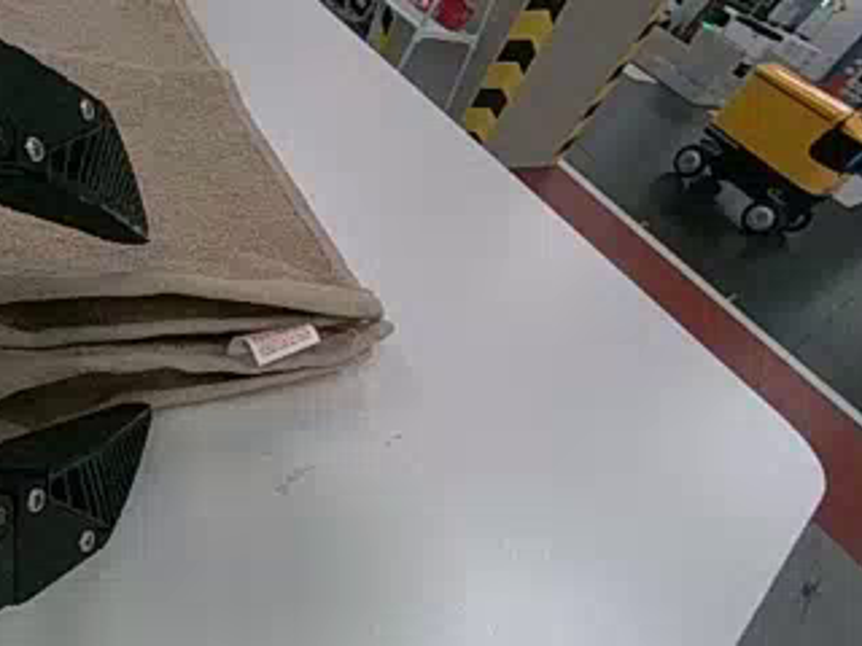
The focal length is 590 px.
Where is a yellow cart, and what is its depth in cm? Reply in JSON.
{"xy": [790, 141], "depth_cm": 315.6}
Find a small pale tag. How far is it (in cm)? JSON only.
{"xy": [278, 343], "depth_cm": 22.2}
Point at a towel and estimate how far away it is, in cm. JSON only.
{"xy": [63, 324], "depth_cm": 19.1}
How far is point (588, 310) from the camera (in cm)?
37.3
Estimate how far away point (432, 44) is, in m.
2.335
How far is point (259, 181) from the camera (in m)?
0.322
